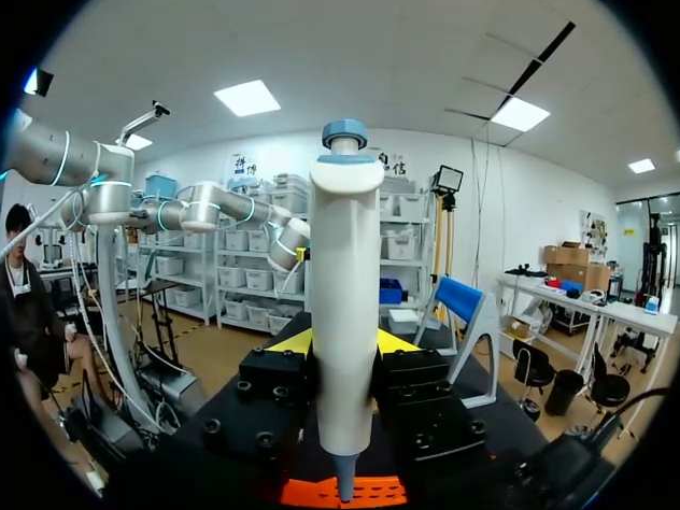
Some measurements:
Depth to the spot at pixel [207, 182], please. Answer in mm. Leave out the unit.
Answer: 681
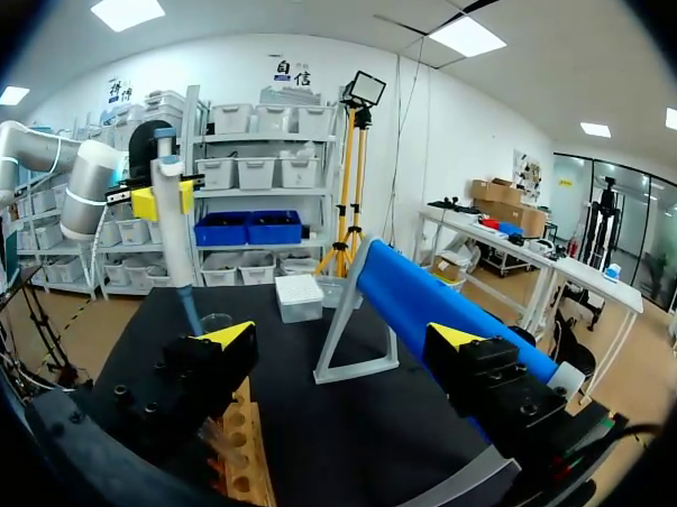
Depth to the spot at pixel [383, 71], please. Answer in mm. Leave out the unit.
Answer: 2027
